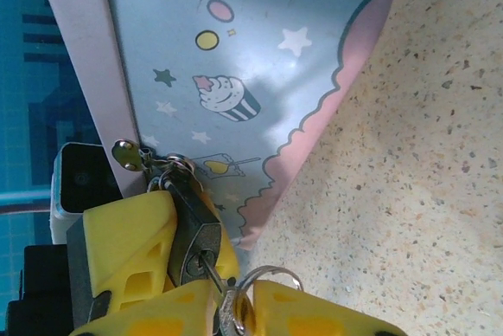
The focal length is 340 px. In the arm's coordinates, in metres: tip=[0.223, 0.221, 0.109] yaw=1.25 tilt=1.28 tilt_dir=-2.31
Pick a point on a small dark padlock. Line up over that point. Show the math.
Small dark padlock: at (194, 242)
Spot straight below the gripper: (490, 257)
Error right in the picture ~ -0.021 m
Error up in the picture ~ 0.011 m
Picture right, in the arm's axes = (cos(yaw), sin(yaw)) = (cos(1.25), sin(1.25)) = (0.315, 0.949)
Picture up, in the arm's axes = (-sin(yaw), cos(yaw)) = (-0.949, 0.315)
Move = error right * picture right + error up * picture up = -0.021 * (0.315, 0.949) + 0.011 * (-0.949, 0.315) = (-0.017, -0.016) m
Goal = tip + move = (0.223, 0.221) + (-0.017, -0.016) = (0.206, 0.205) m
Length of the move = sqrt((-0.017)**2 + (-0.016)**2) = 0.023 m
Lined up before moving (within 0.02 m)? 0.023 >= 0.02, so no
